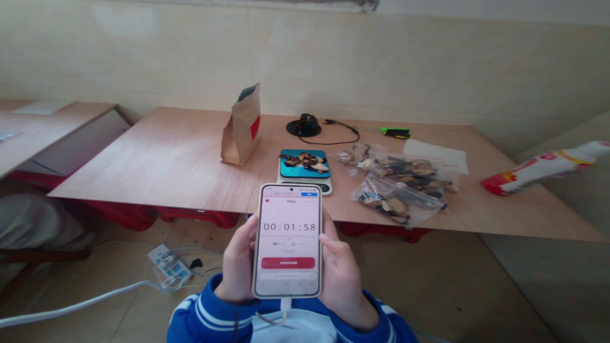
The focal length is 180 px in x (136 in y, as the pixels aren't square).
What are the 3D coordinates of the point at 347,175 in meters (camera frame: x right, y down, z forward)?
(0.108, 0.011, 0.514)

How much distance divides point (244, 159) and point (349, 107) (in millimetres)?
468

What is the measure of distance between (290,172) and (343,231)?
2.389 ft

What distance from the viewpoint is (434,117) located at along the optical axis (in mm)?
742

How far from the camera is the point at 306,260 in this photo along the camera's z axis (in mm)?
222

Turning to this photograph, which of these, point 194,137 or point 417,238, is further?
point 417,238

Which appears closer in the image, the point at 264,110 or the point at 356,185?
the point at 356,185

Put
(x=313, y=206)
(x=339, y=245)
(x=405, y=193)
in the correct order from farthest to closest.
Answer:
(x=405, y=193), (x=313, y=206), (x=339, y=245)

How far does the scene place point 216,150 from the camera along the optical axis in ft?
1.69

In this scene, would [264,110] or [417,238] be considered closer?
[264,110]

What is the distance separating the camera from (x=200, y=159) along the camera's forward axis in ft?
1.59

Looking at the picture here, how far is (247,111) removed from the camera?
14.67 inches

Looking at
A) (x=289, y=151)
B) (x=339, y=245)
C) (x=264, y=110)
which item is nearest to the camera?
(x=339, y=245)

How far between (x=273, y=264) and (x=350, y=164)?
400mm

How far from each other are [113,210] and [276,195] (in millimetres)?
904

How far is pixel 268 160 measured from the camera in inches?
20.60

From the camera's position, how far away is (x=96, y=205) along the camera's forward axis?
0.60 metres

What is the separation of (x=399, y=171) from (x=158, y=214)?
3.745 feet

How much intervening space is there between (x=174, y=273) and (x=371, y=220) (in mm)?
861

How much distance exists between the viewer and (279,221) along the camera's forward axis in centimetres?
22.1

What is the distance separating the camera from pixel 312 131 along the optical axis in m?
0.64

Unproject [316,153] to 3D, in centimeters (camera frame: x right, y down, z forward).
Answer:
(2.8, -6.7, 52.4)

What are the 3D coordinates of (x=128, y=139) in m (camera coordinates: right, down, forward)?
(-0.552, -0.133, 0.496)
